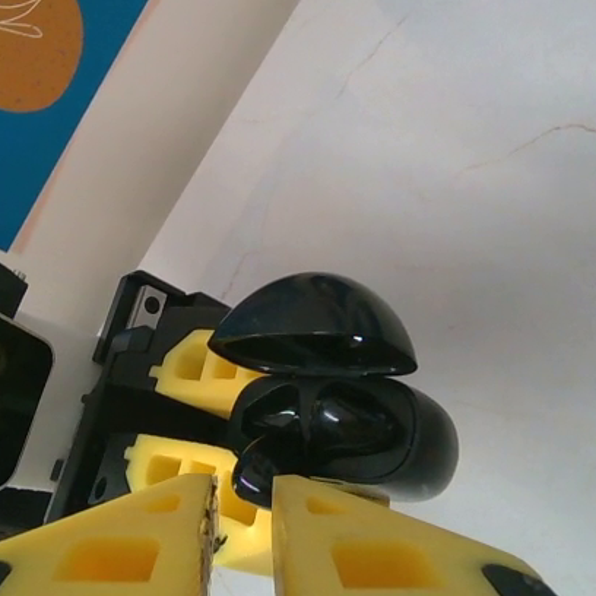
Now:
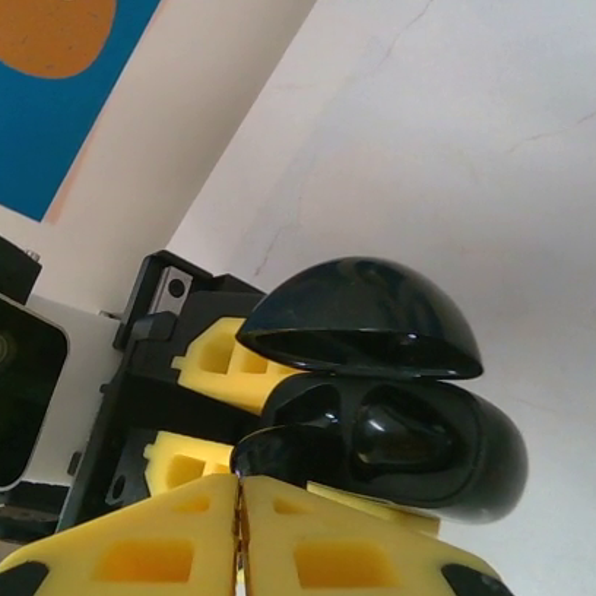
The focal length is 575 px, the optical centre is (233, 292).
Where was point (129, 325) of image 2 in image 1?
[108, 339]
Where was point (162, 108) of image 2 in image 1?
[128, 141]
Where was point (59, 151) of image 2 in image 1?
[26, 182]
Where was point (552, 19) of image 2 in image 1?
[487, 61]
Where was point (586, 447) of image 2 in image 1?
[530, 445]
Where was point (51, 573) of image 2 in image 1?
on the gripper
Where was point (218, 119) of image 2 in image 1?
[182, 151]
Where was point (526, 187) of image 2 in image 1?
[470, 211]
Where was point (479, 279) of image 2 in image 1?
[431, 296]
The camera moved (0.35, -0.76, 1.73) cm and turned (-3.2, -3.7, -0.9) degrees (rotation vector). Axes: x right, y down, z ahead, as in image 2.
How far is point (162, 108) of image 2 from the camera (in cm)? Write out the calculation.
In image 1: (128, 141)
Lens distortion: small
Corrected for the turn = (128, 141) rotated by (3.2, 3.7, 0.9) degrees = (167, 106)
Shift in x = 167 - 162 = 5 px, too small to triangulate
Depth ~ 68.0 cm
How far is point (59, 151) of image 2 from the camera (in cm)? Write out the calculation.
In image 1: (26, 182)
Lens distortion: small
Corrected for the turn = (26, 182) rotated by (3.2, 3.7, 0.9) degrees = (67, 148)
Shift in x = 67 - 59 = 8 px, too small to triangulate
Depth ~ 66.0 cm
